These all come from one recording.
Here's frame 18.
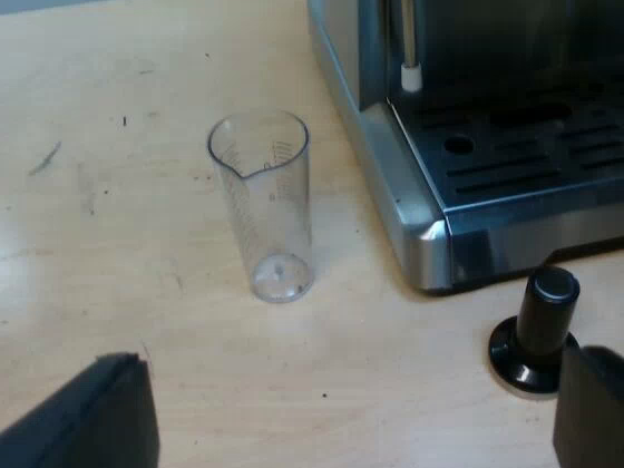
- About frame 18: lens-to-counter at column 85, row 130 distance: 21.1 inches.
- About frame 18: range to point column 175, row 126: 21.0 inches.
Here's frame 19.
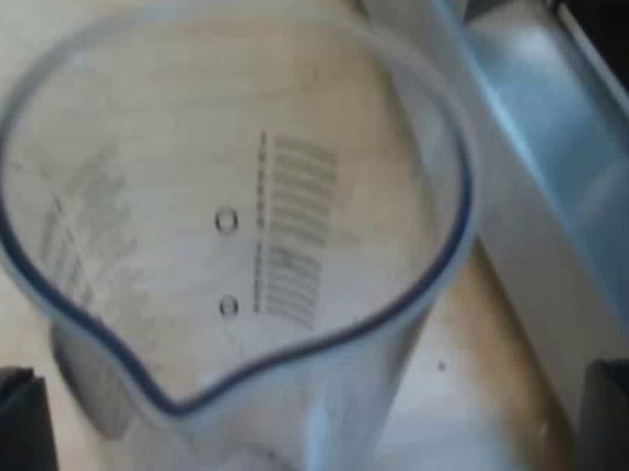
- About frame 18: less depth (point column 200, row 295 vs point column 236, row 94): Point column 200, row 295.
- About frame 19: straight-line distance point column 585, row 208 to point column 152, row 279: 4.0 inches.
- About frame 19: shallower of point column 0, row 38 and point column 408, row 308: Point column 408, row 308.
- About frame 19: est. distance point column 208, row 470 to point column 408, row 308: 2.4 inches.
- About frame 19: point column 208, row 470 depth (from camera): 7.3 inches.
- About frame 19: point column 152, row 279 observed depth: 8.4 inches.
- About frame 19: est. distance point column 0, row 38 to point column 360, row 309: 5.5 inches.
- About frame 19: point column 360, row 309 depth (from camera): 8.5 inches.
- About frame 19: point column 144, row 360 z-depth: 7.9 inches.
